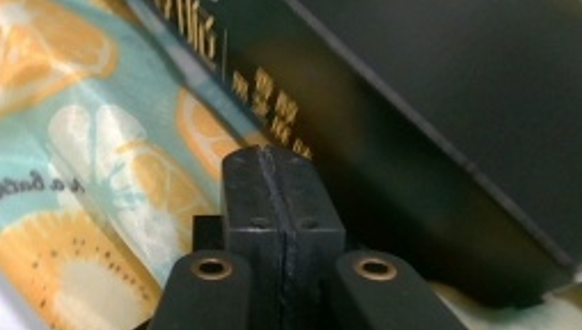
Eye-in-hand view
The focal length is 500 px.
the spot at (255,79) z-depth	119 mm
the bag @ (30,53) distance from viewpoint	114 mm
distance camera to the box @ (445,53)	93 mm
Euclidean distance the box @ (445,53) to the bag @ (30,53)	93 mm
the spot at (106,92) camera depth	112 mm
